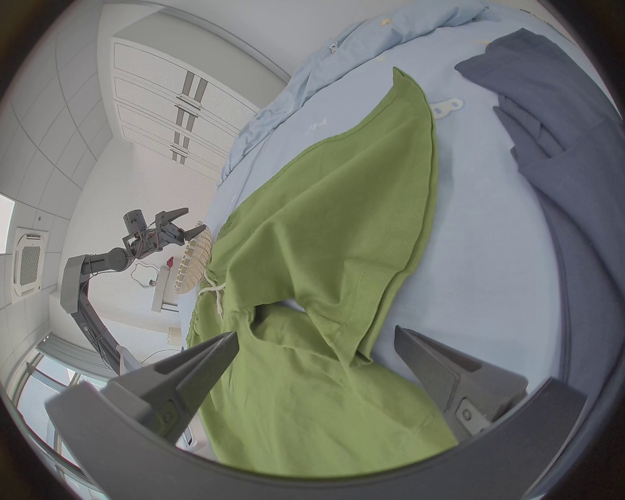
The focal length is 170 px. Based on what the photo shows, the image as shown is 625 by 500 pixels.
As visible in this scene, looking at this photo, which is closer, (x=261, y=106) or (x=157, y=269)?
(x=261, y=106)

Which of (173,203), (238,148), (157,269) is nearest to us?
(238,148)

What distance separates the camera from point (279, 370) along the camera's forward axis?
5.59 inches

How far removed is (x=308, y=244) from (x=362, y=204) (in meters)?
0.051

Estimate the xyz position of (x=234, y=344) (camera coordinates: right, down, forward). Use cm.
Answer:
(-4.3, 5.2, 8.2)

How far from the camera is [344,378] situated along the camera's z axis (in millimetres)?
97

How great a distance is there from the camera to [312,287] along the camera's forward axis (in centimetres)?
13.2

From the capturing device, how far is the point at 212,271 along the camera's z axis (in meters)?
0.349

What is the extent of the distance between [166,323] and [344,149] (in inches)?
148.37

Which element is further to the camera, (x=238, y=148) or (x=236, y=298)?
(x=238, y=148)

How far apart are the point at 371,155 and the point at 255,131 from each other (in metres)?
0.731

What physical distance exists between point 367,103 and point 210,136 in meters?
1.716

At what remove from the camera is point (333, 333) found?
11.3 cm

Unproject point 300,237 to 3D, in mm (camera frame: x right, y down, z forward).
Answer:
(-8, -10, 125)

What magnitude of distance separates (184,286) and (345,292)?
52.4cm

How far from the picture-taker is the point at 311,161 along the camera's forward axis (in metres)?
0.210

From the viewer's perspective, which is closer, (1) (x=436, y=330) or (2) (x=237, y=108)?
(1) (x=436, y=330)

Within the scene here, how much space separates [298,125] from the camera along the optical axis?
0.352 m

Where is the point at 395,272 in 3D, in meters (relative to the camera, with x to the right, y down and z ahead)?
(0.050, 0.013, 0.094)

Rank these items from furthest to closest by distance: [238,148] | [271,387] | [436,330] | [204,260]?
[238,148], [204,260], [271,387], [436,330]

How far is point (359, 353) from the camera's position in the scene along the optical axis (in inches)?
3.80

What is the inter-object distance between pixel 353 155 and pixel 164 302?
3.685 meters

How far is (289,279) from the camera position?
0.148m
